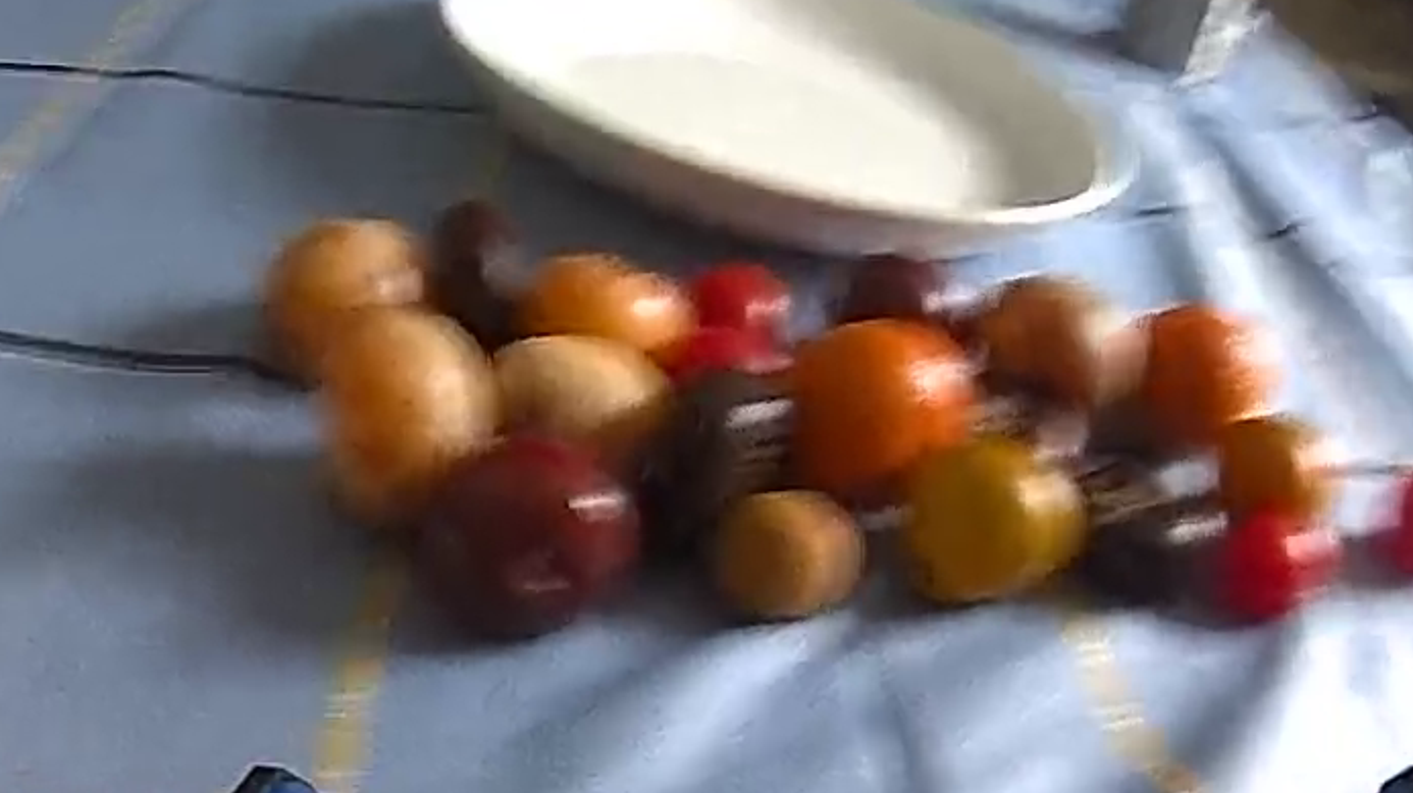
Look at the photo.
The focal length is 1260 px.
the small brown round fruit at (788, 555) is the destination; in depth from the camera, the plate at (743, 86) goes closer
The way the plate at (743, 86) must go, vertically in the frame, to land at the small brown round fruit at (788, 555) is down.
